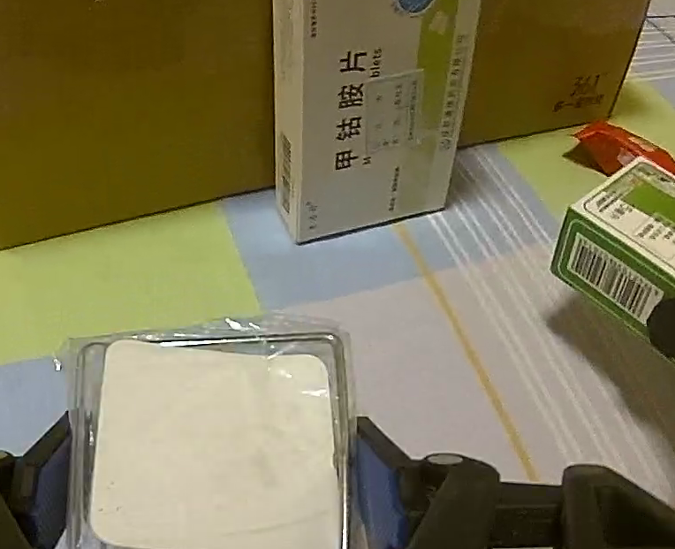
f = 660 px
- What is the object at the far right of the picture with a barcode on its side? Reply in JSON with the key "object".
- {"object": "green and white box"}
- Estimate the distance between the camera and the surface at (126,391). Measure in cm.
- roughly 13.5 centimeters
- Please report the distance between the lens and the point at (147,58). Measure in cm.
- roughly 21.4 centimeters
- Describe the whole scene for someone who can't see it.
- A gripper's dark jaws are around a square, clear-wrapped pack with a pale face, above a cloth with pastel blocks and stripes. Behind it, a white box with Chinese writing stands against a large brown cardboard box. To the right are a green and white box with a barcode and a small shiny red item.
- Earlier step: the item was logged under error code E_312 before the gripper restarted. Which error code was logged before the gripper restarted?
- The error code logged was E_312.
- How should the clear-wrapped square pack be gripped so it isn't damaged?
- Gently, by its two opposite sides.
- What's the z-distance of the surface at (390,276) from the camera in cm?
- roughly 26.5 centimeters
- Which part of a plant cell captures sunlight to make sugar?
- The chloroplast.
